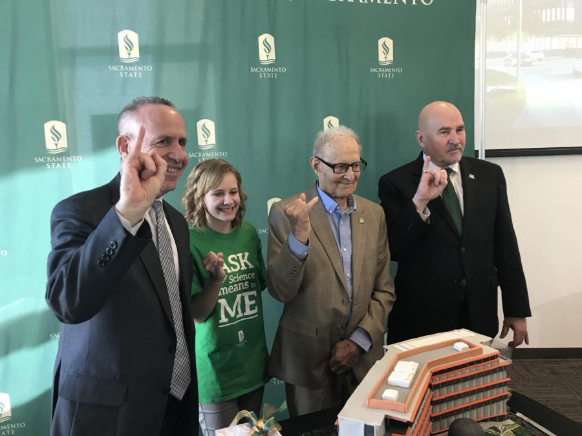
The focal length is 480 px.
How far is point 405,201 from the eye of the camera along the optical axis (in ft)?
8.12

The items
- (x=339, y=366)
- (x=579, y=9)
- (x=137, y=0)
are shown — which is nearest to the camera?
(x=339, y=366)

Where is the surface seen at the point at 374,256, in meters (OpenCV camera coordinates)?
(0.38, 0.18, 2.21)

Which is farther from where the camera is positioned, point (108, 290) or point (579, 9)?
point (579, 9)

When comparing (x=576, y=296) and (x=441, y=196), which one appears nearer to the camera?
(x=441, y=196)

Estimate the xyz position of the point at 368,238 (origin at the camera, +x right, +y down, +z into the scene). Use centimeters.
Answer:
(35, 9, 220)

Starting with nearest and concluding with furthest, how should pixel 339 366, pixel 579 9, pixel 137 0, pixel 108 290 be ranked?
pixel 108 290
pixel 339 366
pixel 137 0
pixel 579 9

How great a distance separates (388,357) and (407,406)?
264mm

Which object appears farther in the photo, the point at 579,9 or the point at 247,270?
the point at 579,9

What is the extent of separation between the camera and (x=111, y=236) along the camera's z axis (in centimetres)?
112

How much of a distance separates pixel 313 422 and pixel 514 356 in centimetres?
353

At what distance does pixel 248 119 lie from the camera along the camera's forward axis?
2.93 metres

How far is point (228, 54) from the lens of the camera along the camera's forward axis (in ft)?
9.44

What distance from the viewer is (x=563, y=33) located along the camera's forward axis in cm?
401

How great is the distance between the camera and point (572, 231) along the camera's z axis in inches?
166

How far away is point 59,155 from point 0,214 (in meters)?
0.46

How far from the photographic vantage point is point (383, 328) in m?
2.17

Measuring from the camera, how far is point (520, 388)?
372cm

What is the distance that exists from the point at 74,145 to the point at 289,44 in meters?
1.39

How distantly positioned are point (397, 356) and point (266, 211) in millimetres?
1857

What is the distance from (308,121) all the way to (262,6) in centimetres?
73

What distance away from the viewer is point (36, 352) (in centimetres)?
279

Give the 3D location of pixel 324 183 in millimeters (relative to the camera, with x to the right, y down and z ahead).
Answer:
(155, -160, 2201)
